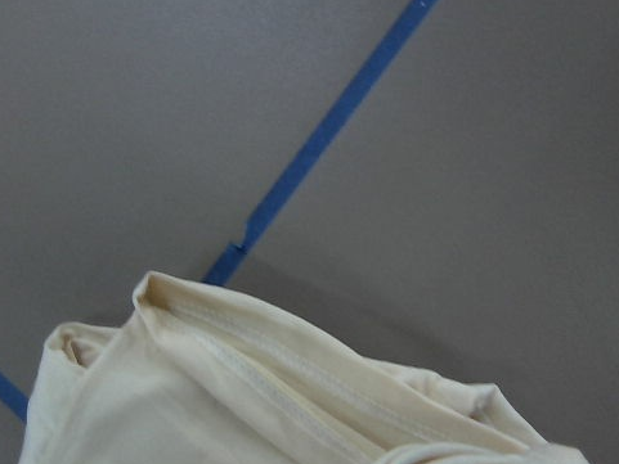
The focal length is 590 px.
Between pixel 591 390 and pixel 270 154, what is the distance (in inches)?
6.74

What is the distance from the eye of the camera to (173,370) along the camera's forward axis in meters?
0.266

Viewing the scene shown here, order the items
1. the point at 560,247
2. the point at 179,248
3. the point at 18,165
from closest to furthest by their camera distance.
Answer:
the point at 560,247, the point at 179,248, the point at 18,165

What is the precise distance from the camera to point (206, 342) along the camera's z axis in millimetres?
260

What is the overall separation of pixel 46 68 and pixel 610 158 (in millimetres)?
274

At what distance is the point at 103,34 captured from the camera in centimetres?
30.2

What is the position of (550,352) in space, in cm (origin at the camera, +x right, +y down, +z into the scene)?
(10.1, 5.1, 25.0)

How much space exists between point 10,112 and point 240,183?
13.0 centimetres

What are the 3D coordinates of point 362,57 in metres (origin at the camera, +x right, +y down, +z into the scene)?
(0.025, -0.082, 0.277)

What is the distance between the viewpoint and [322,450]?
247 mm

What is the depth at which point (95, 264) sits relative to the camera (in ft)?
0.950

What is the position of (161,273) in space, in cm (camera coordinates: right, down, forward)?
(-7.0, 1.9, 28.3)

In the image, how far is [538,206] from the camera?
10.09 inches

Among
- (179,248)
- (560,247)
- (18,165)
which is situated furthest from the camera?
(18,165)

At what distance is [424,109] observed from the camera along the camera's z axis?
0.269 m

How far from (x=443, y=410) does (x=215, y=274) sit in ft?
0.386

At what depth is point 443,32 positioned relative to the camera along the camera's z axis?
270 millimetres

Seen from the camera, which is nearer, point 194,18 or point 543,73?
point 543,73

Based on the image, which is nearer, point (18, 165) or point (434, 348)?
point (434, 348)

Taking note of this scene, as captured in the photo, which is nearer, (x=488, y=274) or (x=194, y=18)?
(x=488, y=274)

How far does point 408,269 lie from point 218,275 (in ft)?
0.289

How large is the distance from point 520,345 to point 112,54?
23.8 centimetres

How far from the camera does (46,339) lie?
28.9cm
